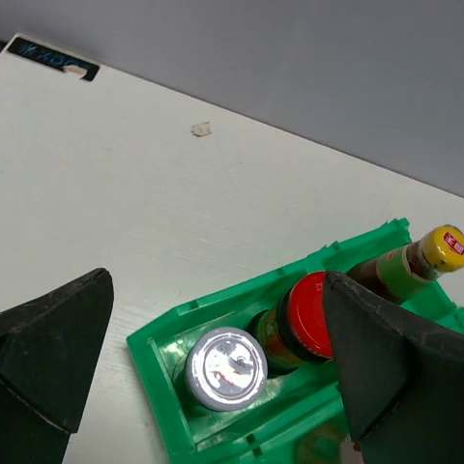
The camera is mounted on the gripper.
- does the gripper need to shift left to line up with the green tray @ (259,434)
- Nope.
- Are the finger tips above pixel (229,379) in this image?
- Yep.
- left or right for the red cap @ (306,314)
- It's right for the red cap @ (306,314).
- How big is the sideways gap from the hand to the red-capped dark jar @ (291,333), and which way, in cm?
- Best guess: 5.1 cm to the right.
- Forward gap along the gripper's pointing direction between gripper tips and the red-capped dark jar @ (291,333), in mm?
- Approximately 39 mm.
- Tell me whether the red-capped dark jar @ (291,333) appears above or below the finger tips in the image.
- In the image, the red-capped dark jar @ (291,333) is below the finger tips.
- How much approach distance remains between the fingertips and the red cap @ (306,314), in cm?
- 4.9 cm from the fingertips.
